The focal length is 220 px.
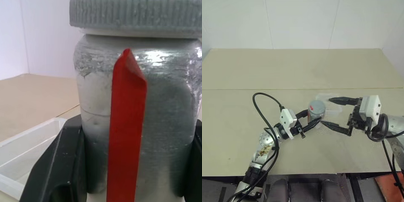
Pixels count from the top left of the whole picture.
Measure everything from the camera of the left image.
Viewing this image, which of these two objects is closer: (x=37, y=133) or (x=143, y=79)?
(x=143, y=79)

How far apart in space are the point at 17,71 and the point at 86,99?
78.6 centimetres

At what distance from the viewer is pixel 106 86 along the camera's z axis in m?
0.063

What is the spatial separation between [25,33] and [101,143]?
828 mm

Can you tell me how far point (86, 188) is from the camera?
0.075m

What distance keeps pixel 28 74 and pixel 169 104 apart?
33.15 inches

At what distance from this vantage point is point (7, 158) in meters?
0.235

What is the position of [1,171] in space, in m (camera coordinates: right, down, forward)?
(-0.101, 0.072, 0.227)

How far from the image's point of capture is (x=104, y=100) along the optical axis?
0.065 metres

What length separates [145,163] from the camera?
6.7 cm

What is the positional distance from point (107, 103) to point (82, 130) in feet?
0.059

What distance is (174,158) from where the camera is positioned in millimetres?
68

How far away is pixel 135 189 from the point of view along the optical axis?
0.229 feet

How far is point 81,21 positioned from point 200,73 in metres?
0.037

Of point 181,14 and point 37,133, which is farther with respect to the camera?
point 37,133

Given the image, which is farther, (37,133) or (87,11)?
(37,133)

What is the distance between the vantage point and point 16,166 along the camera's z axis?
0.244 meters

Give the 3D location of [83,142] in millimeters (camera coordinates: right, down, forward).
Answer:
(-6, 14, 74)

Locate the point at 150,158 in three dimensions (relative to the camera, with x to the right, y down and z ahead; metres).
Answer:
(0.015, 0.018, 0.066)

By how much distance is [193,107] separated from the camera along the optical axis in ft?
0.214
